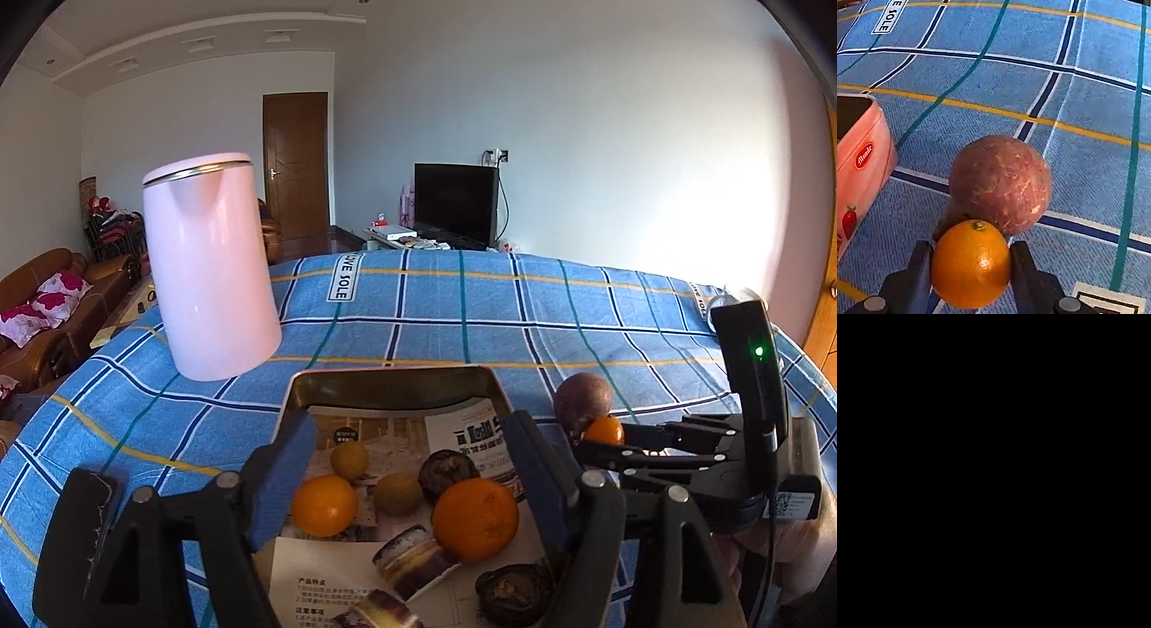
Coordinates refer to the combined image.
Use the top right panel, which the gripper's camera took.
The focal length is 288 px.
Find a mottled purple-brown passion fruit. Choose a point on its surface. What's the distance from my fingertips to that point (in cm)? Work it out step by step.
Where the fingertips would meet: at (970, 254), depth ≈ 12.9 cm
Mottled purple-brown passion fruit: at (1000, 184), depth ≈ 11.2 cm
Ahead = object depth - fingertip depth = 11.2 - 12.9 = -1.7 cm
Right of the fingertips ≈ 1.2 cm
Down from the fingertips ≈ -3.3 cm
Distance = sqrt(ahead^2 + right^2 + down^2) = sqrt((-1.7)^2 + 1.2^2 + (-3.3)^2) = 3.9 cm
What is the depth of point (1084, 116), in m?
0.203
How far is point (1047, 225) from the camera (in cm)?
14.4
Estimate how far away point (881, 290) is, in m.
0.085
